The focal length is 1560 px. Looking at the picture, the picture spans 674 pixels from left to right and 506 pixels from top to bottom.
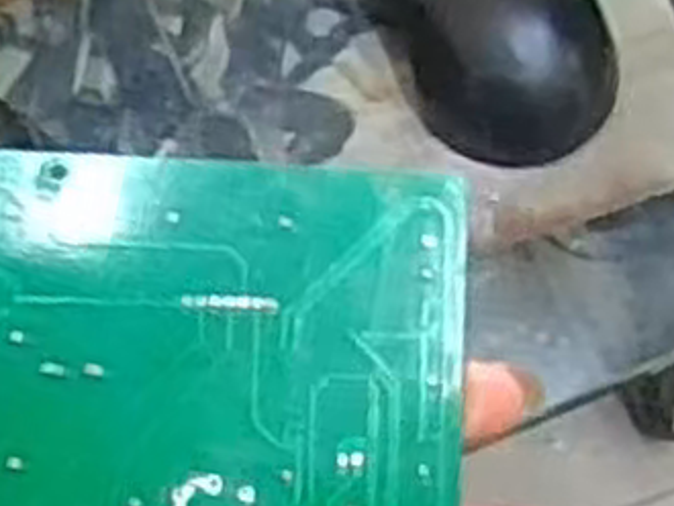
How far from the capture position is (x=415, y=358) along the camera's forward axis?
0.967 feet

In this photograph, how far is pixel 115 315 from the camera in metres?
0.285

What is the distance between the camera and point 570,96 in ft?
1.583

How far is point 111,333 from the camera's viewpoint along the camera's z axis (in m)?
0.284

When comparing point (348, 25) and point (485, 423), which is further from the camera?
point (348, 25)

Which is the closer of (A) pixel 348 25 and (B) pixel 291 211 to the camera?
(B) pixel 291 211

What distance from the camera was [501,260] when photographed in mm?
478

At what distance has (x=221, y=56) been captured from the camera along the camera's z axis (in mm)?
520

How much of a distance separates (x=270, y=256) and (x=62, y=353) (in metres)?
0.041

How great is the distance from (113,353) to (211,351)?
0.057 feet

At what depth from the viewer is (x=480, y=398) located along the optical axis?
0.297 m

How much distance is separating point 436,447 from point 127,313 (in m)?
0.063

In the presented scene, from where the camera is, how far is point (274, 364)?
0.952 feet

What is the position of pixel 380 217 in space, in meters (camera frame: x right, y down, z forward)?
(0.008, -0.007, 0.293)

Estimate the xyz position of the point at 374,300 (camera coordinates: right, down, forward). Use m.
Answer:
(0.007, 0.009, 0.293)

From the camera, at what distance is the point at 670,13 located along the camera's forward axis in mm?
507

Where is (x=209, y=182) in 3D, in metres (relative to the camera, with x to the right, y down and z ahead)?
(-0.023, -0.013, 0.290)

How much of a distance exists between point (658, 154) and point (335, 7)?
11.9 cm

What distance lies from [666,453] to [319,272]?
949mm
